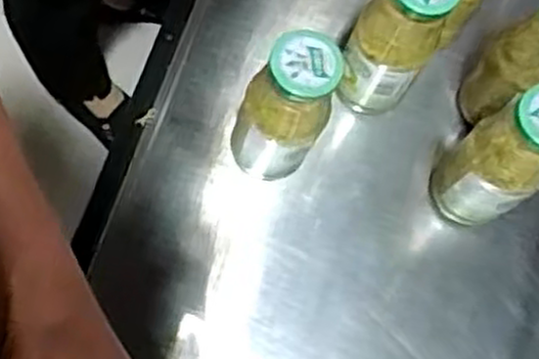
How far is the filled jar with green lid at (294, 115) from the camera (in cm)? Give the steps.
Edge pixels: (312, 30), (262, 179)
True size ≈ 12.0 cm
Size in pixels = √((312 - 262)² + (179 - 30)²) = 157 px
Focal length ≈ 780 px
Distance = focal length × true size / size in pixels = 780 × 12.0 / 157 = 59.6 cm
